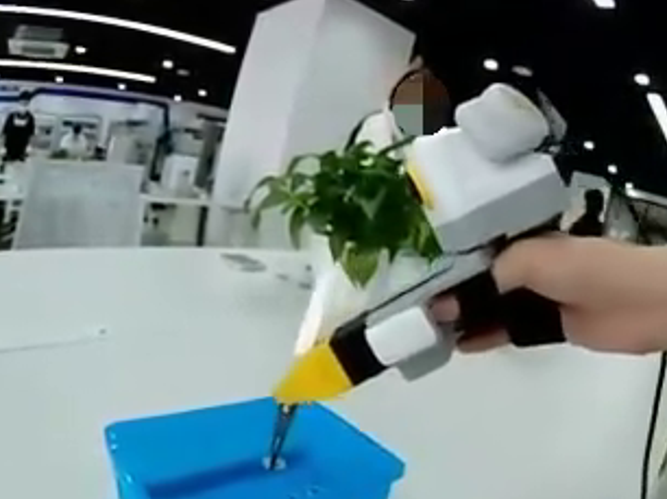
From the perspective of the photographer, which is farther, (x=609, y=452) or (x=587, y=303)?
(x=609, y=452)

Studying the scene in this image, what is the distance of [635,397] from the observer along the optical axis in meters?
0.624

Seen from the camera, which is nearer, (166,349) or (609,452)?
(609,452)

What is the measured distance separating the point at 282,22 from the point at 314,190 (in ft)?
10.528

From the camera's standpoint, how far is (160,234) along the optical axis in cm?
387.2

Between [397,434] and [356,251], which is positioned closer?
[397,434]

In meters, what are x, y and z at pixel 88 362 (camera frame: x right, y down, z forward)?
(-0.280, 0.110, 0.454)

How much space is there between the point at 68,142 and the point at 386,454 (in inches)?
219.34

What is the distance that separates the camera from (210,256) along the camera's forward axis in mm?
1154

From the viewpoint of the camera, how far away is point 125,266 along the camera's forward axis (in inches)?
35.39

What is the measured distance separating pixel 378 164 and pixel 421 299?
610 mm

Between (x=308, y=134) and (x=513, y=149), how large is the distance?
10.497ft

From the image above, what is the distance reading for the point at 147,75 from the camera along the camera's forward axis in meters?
4.930

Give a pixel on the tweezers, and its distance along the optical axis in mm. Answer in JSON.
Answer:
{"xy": [280, 434], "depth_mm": 251}

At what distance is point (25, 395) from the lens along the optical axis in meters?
0.358

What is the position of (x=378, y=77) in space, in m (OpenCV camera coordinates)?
(0.306, -1.399, 3.526)

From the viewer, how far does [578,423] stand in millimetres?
495

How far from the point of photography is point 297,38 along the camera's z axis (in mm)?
3277
